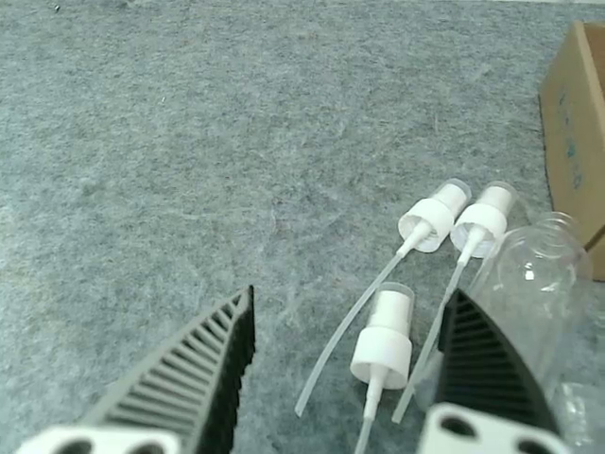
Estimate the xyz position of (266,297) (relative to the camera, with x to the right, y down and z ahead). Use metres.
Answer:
(-0.017, 0.034, 0.209)

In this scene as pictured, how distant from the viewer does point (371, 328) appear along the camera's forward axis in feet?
0.586

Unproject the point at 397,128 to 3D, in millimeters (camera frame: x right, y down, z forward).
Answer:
(64, -67, 284)

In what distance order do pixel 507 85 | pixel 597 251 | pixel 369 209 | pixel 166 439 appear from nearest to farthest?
pixel 166 439 < pixel 597 251 < pixel 369 209 < pixel 507 85

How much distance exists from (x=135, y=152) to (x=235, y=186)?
7.4cm

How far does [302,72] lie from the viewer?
325 millimetres

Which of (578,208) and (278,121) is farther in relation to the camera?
(278,121)

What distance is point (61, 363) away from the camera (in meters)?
0.192

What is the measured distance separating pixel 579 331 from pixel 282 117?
21.0 cm

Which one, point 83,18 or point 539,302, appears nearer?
point 539,302

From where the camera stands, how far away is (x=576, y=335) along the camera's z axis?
194mm

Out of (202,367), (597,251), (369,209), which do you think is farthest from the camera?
(369,209)

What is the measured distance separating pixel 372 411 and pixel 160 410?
0.364 ft

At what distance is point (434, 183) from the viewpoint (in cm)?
25.4

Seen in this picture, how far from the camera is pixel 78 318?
20.5 cm

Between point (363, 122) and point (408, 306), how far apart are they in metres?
0.144

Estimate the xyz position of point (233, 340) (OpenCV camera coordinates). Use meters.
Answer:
(-0.016, 0.027, 0.104)

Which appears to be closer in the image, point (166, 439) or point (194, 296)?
point (166, 439)

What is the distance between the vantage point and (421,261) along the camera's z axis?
0.220 meters

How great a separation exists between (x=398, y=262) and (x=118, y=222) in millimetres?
155

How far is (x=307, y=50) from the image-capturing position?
344 millimetres

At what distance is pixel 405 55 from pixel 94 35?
0.855 ft

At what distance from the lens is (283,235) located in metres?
0.232
